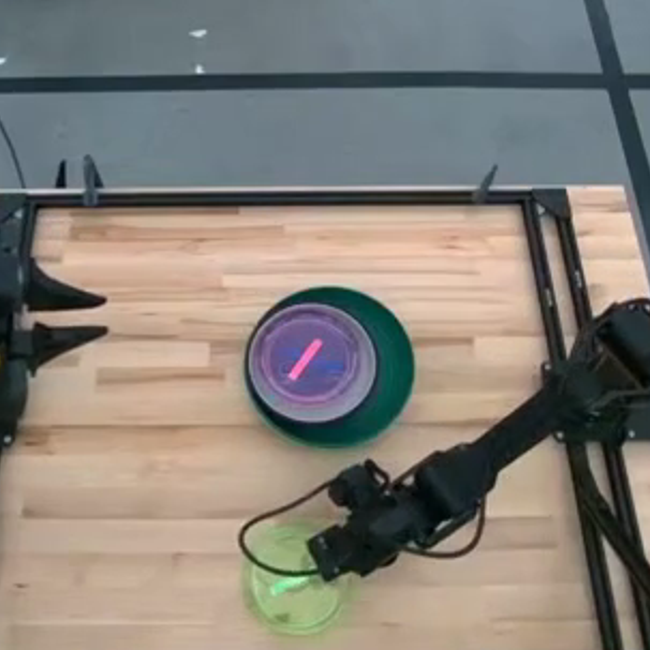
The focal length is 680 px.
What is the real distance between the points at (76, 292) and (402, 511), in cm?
42.7
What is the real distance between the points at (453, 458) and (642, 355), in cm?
21.7
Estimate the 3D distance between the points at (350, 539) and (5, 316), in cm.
44.1
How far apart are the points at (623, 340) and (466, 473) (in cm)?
21.0
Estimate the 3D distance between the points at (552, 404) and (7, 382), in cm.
50.8
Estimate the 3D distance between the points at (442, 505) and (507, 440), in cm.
10.6
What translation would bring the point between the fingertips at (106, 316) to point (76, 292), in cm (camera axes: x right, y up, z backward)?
-2.6, 2.3, 0.9
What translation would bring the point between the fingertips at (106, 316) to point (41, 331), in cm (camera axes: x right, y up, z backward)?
-4.2, -1.2, 5.8
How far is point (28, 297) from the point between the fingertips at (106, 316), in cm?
7.4
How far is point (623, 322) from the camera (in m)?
0.677
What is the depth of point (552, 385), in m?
0.675
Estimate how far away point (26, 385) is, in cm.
56.1
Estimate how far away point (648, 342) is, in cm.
66.6
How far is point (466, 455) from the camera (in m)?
0.738
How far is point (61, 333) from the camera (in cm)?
61.5
